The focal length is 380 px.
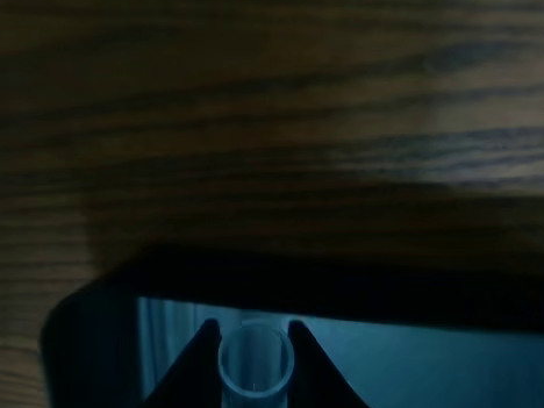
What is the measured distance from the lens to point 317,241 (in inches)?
5.12

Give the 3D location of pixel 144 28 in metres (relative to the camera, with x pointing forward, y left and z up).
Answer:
(0.111, 0.038, 0.053)

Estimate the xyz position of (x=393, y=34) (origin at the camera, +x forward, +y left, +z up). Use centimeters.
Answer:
(11.0, -3.5, 4.9)

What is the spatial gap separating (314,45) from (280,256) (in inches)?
2.71

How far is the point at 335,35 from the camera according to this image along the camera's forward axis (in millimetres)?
110

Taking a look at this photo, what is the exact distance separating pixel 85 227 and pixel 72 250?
12 mm

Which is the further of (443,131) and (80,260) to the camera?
(80,260)

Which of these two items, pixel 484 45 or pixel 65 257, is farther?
pixel 65 257

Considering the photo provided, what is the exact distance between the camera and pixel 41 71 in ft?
0.38

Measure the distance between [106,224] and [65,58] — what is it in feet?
0.18

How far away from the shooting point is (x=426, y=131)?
11.8 centimetres

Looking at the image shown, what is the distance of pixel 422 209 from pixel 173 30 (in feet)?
0.32

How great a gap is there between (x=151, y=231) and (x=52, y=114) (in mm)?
51

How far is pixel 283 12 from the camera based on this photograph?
0.356ft

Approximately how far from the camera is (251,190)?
4.94 inches

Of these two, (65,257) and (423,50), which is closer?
(423,50)

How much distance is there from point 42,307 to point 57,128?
7.4 cm

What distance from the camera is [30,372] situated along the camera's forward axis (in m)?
0.16

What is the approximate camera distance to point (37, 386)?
160 millimetres

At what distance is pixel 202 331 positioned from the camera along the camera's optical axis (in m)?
0.09

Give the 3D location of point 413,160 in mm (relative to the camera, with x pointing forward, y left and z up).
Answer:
(120, -44, 14)
